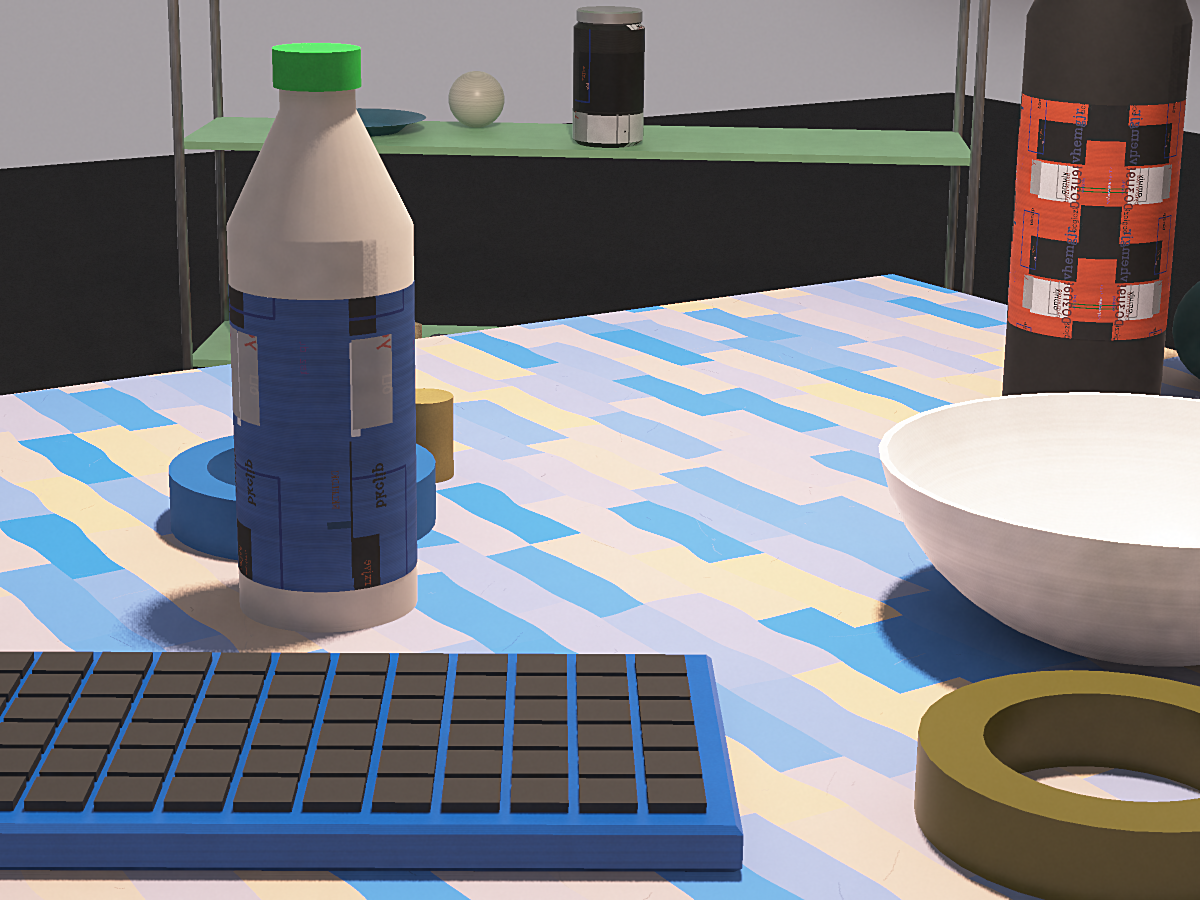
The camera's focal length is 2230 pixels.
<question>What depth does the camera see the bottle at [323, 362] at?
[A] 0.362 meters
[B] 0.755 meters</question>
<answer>[B]</answer>
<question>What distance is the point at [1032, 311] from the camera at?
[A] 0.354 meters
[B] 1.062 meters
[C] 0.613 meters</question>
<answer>[B]</answer>
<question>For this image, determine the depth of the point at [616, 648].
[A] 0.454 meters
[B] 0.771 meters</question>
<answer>[B]</answer>
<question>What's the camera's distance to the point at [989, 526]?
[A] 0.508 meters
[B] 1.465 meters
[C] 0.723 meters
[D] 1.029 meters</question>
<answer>[C]</answer>
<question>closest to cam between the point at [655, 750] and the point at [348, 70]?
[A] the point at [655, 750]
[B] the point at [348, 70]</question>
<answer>[A]</answer>
